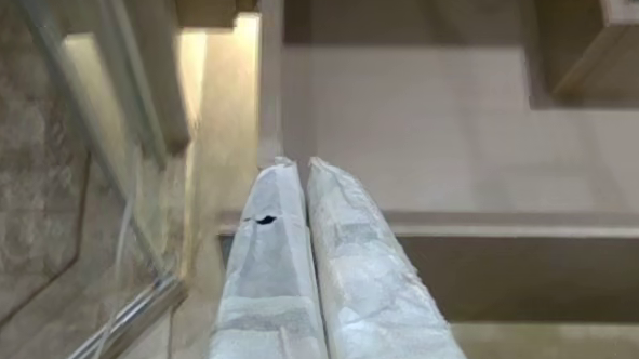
What distance is the spot at (546, 55) from the camera at? No need to be exact. -> It's roughly 0.69 m from the lens.
What distance is the spot at (430, 80) from the camera at? No need to be exact. -> It's roughly 0.69 m from the lens.
What distance is the spot at (345, 132) from the camera at? No need to be exact. -> It's roughly 0.66 m from the lens.
What distance is the spot at (171, 184) from the camera at? No need to be exact. -> It's roughly 0.86 m from the lens.
What distance is the spot at (574, 105) from the camera at? No need to be exact. -> It's roughly 0.69 m from the lens.
What distance is the spot at (8, 295) from the camera at? No need to be exact. -> It's roughly 0.80 m from the lens.
What's the camera's distance to the spot at (131, 355)? No need to be exact. -> Looks like 0.80 m.
